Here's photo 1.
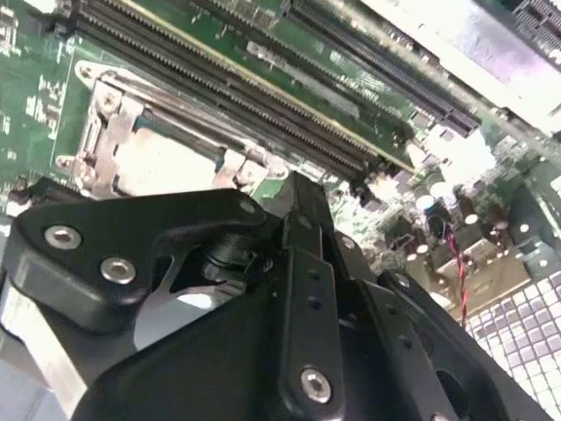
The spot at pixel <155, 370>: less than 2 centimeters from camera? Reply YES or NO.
NO.
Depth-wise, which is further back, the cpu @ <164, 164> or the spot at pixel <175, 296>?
The cpu @ <164, 164>.
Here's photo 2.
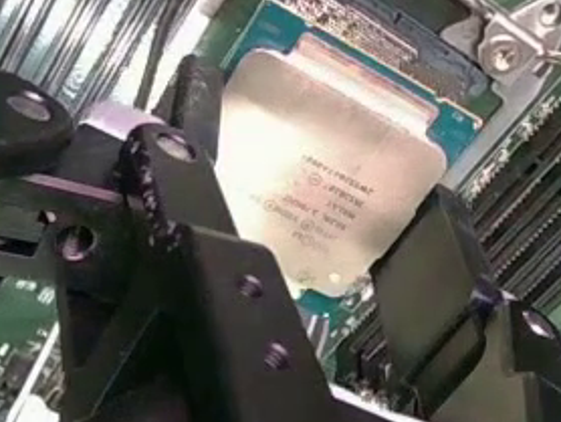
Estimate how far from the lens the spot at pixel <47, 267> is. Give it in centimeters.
10.4 centimeters.
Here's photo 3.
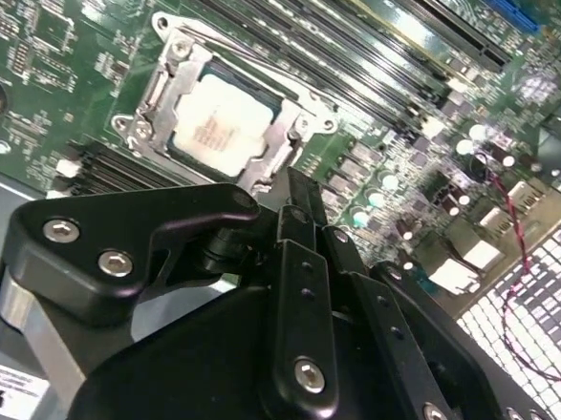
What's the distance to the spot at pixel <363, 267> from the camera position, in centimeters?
11.4 centimeters.
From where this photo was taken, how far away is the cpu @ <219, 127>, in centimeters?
19.3 centimeters.
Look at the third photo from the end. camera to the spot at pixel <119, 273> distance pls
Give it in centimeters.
7.0 centimeters.
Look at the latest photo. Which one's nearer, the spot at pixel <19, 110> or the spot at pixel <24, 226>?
The spot at pixel <24, 226>.
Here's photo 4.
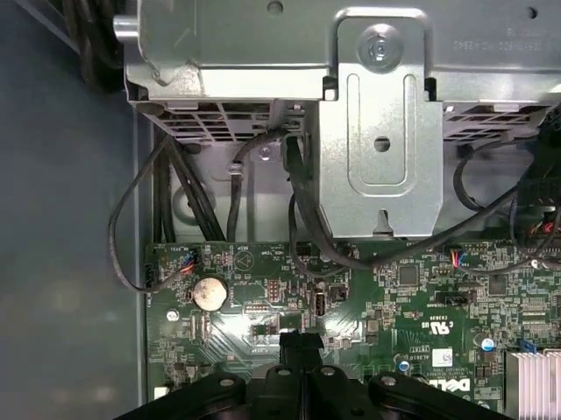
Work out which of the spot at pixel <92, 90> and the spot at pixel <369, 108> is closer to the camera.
The spot at pixel <369, 108>.
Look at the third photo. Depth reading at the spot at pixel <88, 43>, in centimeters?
18.1 centimeters.
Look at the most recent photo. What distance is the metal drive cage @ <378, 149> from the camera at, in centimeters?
13.5 centimeters.
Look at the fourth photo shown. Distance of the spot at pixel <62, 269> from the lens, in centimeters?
13.2 centimeters.
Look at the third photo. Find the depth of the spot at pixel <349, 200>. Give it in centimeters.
22.2 centimeters.
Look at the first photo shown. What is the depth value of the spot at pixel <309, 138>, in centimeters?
17.3 centimeters.
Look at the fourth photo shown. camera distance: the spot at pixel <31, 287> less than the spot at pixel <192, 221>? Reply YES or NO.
YES.
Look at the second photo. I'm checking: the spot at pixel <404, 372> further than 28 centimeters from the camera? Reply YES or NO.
NO.
